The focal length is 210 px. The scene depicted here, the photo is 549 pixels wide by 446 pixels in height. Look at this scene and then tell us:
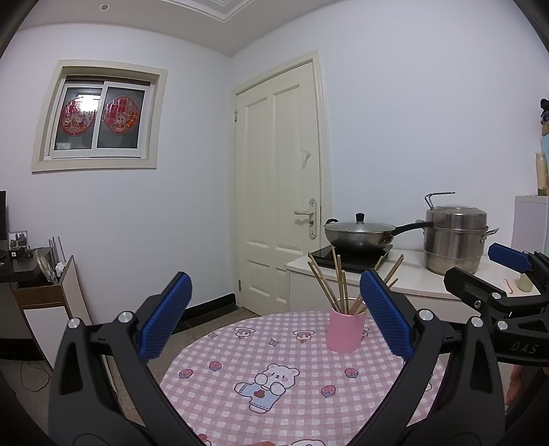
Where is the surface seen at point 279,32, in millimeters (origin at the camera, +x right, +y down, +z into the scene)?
(30, -1572, 1368)

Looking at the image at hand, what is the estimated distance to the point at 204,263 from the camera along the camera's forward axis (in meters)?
1.71

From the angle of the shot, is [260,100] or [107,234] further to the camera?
[260,100]

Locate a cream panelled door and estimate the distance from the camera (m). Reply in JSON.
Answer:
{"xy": [280, 185], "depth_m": 1.482}

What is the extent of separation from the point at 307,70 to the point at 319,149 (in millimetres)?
616

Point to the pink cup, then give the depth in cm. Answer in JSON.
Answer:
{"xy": [345, 329], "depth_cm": 37.3}

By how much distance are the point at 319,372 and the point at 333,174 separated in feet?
3.48

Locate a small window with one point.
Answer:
[100,117]

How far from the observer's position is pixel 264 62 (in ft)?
4.94

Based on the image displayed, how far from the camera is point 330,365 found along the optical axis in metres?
0.34

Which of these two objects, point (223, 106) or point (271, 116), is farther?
point (223, 106)

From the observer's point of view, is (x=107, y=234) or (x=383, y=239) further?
(x=107, y=234)

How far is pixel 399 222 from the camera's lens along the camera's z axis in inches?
37.79

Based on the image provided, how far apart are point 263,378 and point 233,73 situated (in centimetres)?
230.6

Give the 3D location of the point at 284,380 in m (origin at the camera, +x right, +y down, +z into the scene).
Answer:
(0.015, 0.319, 0.309)

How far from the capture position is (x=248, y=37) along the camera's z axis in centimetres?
151.4

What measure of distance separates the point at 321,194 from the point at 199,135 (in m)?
1.13

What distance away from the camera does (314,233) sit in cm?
131.3

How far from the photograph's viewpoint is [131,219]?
1.26 metres

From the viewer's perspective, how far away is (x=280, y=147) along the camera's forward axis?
146.1 cm
